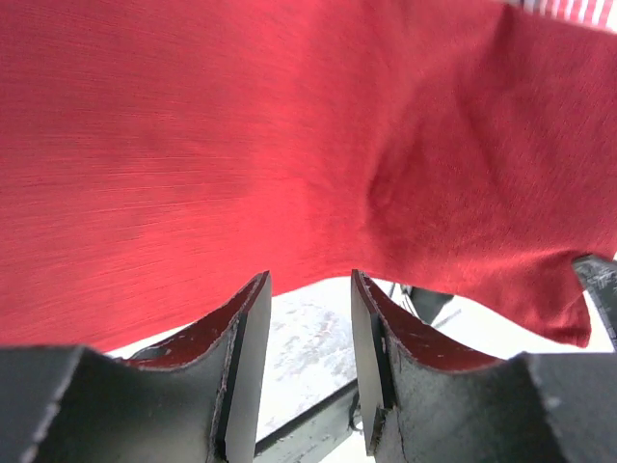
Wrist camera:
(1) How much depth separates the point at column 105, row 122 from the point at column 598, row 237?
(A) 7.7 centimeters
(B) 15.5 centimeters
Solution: A
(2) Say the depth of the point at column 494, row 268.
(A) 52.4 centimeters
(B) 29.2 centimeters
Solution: B
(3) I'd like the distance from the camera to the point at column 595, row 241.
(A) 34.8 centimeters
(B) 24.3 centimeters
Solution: B
